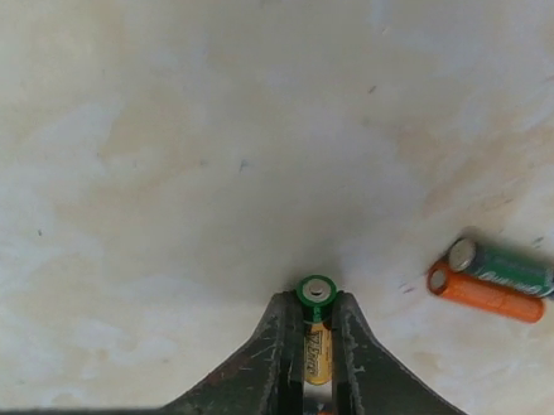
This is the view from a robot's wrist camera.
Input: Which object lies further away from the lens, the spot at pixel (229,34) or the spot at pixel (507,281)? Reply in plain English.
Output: The spot at pixel (507,281) is further.
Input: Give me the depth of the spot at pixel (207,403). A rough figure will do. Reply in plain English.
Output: Somewhere near 0.08 m.
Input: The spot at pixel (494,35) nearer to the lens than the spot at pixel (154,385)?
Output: Yes.
